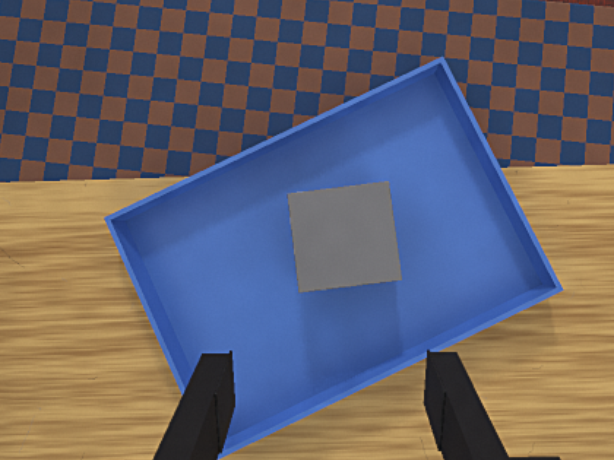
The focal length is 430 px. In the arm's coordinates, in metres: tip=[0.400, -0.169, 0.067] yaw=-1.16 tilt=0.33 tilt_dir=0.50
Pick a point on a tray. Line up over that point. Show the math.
Tray: pixel (339, 339)
Spot straight below the gripper: (333, 317)
Gap right in the picture ≈ 0.004 m
Gap up in the picture ≈ -0.014 m
Picture right, in the arm's axes = (cos(yaw), sin(yaw)) = (cos(-1.16), sin(-1.16)) = (0.399, -0.917)
Picture up, in the arm's axes = (-sin(yaw), cos(yaw)) = (0.917, 0.399)
Move = gap right · picture right + gap up · picture up = 0.004 · (0.399, -0.917) + (-0.014) · (0.917, 0.399) = (-0.011, -0.009) m
New position = tip + move = (0.400, -0.169) + (-0.011, -0.009) = (0.389, -0.178) m
Length of the move = √((-0.011)² + (-0.009)²) = 0.014 m
Lined up before moving (within 0.02 m)? 0.014 < 0.02, so yes
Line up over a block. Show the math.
Block: pixel (344, 237)
Spot straight below the gripper: (333, 317)
Gap right in the picture ≈ 0.006 m
Gap up in the picture ≈ 0.052 m
Picture right, in the arm's axes = (cos(yaw), sin(yaw)) = (cos(-1.16), sin(-1.16)) = (0.399, -0.917)
Picture up, in the arm's axes = (-sin(yaw), cos(yaw)) = (0.917, 0.399)
Move = gap right · picture right + gap up · picture up = 0.006 · (0.399, -0.917) + 0.052 · (0.917, 0.399) = (0.050, 0.015) m
New position = tip + move = (0.400, -0.169) + (0.050, 0.015) = (0.450, -0.154) m
Length of the move = √(0.050² + 0.015²) = 0.052 m
Lined up before moving (within 0.02 m)? 0.052 ≥ 0.02, so no
